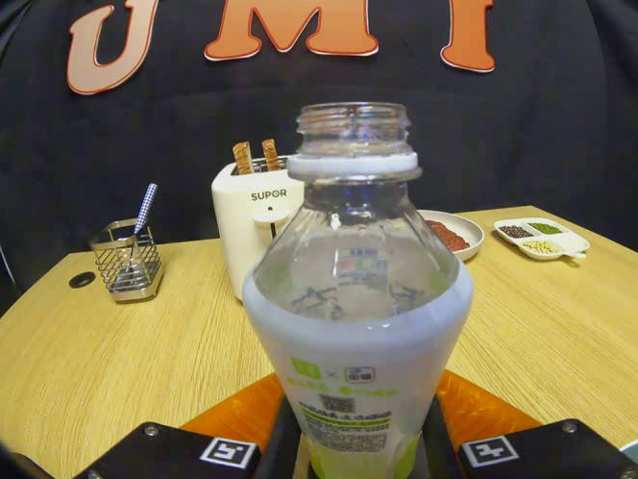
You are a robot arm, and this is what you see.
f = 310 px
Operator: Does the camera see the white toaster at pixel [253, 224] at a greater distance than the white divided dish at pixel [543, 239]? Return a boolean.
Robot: False
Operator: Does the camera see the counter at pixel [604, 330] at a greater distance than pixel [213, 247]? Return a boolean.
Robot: False
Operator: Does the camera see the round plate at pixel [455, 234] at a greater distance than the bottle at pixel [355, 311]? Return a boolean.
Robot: True
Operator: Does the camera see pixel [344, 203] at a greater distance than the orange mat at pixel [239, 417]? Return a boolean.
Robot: False
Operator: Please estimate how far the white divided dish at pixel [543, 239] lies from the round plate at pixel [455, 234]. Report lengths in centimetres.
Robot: Around 16.5 cm
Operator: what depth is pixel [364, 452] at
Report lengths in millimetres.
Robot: Around 92 mm
